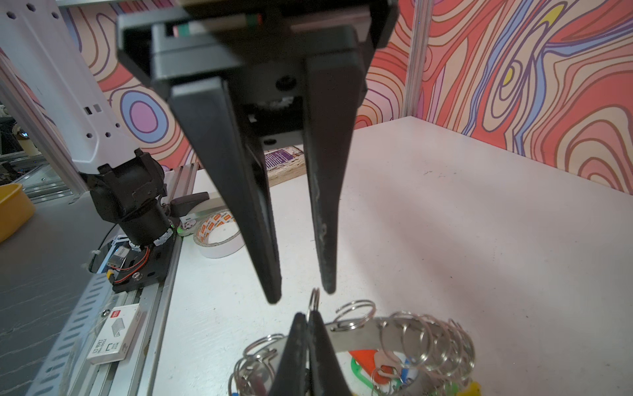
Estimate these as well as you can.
> how much further is the spot at pixel <209, 218> than the spot at pixel <100, 162> from the cam
Tell me briefly.
About 12.6 cm.
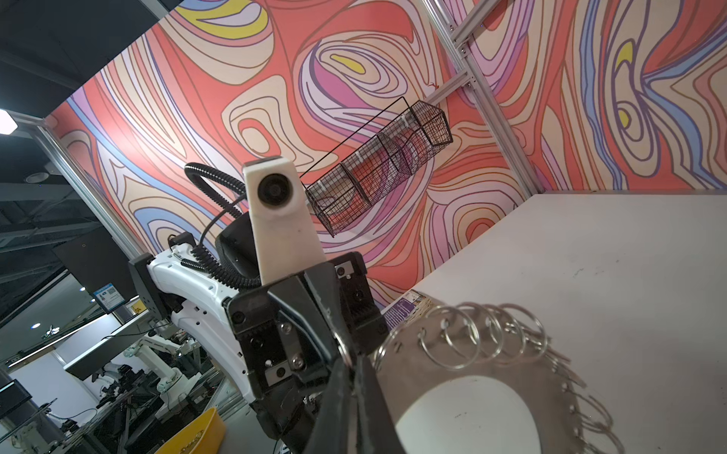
> how much further is the spot at pixel <102, 159> than the spot at pixel <646, 425> from the cam
Tell me briefly.
About 42.3 cm.
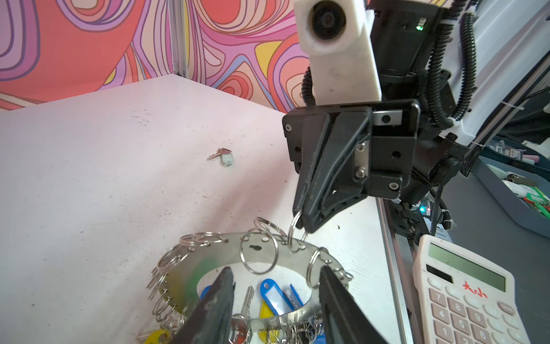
> how much further is the spot at pixel <74, 124> than the spot at pixel <455, 254> from the cam
Tell me briefly.
About 9.9 cm.
